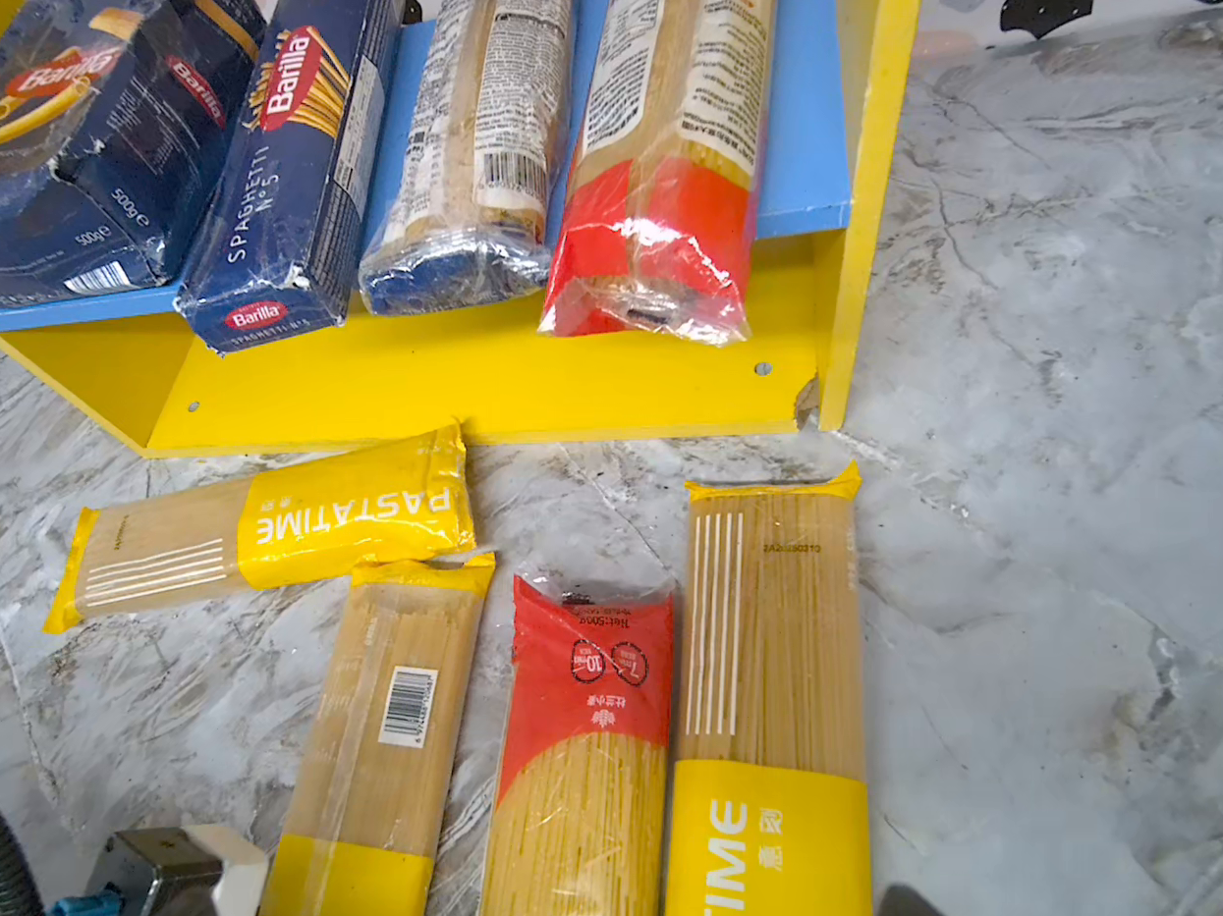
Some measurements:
**Question:** Is it true that the crosswise yellow bag at pixel 376,505 is anywhere but the right half of the image?
[A] yes
[B] no
**Answer:** [A] yes

**Question:** If the robot grabbed at the view's centre and missed the crosswise yellow bag at pixel 376,505, which way should the next attempt move, left or right?
[A] left
[B] right
**Answer:** [A] left

